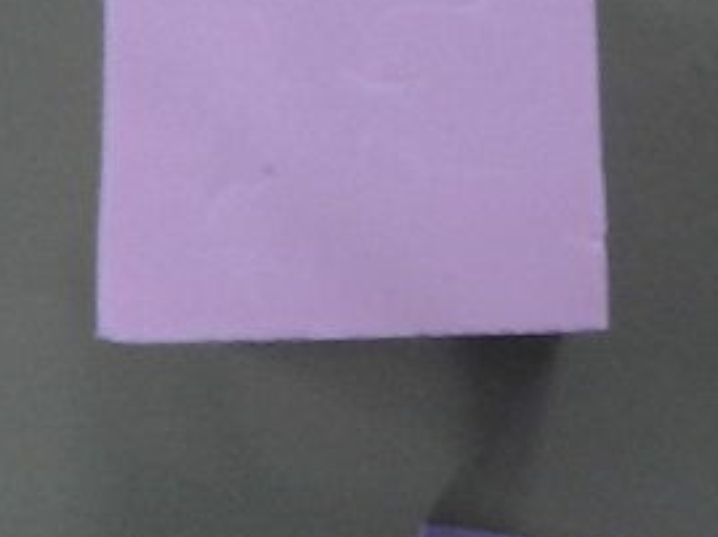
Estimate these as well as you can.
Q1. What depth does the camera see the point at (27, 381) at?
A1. 214mm.

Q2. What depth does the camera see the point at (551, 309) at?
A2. 147mm.

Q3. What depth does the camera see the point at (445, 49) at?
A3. 150mm.

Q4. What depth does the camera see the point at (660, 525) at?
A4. 204mm.

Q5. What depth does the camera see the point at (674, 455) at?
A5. 204mm.

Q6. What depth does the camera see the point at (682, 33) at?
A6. 207mm.

